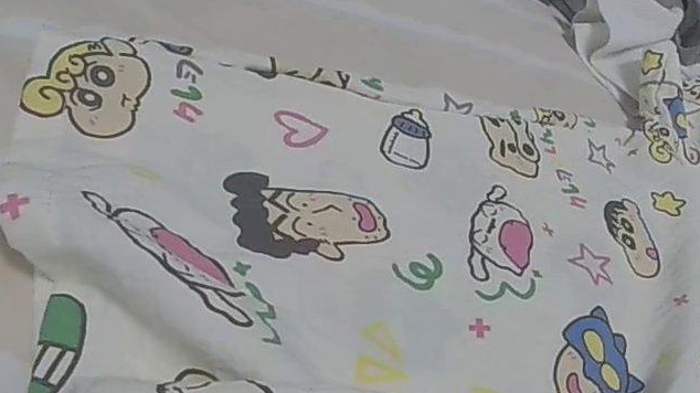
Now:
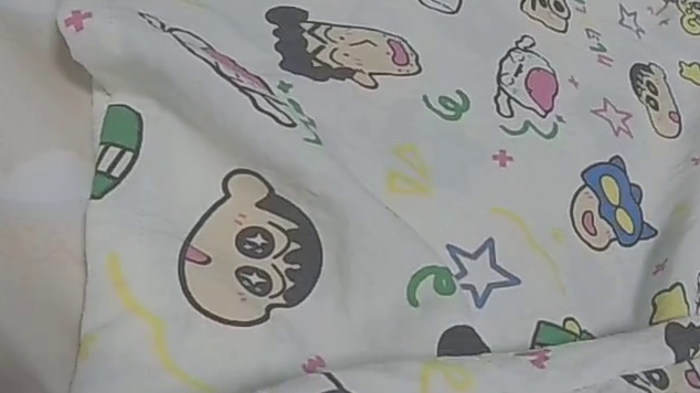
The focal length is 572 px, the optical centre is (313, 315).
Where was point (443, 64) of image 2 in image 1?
[412, 226]
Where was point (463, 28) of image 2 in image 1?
[431, 183]
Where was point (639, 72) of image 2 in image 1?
[613, 210]
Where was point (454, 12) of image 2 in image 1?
[422, 167]
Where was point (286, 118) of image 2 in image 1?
[240, 315]
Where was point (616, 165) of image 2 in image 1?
[597, 316]
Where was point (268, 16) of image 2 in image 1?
[227, 183]
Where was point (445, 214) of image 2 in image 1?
out of view
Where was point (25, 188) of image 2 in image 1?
out of view
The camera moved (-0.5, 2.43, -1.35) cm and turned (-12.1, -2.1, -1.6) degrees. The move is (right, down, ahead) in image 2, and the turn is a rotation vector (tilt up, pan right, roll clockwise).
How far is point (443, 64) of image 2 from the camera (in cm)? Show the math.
Match in image 1: (412, 226)
Lens distortion: too large to triangulate
Depth by eye ≈ 21.9 cm
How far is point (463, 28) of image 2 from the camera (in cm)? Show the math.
Match in image 1: (431, 183)
Lens distortion: too large to triangulate
Depth by eye ≈ 23.2 cm
